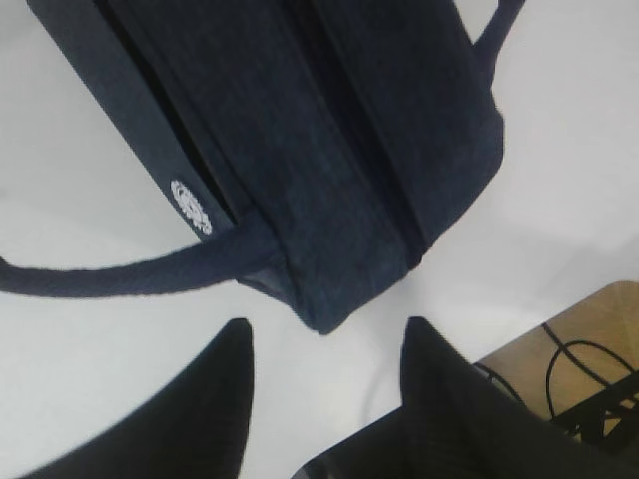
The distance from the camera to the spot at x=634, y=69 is 415 mm.
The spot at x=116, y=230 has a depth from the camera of 321 mm.
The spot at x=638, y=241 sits 441 mm from the camera.
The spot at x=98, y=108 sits 309 mm from the camera.
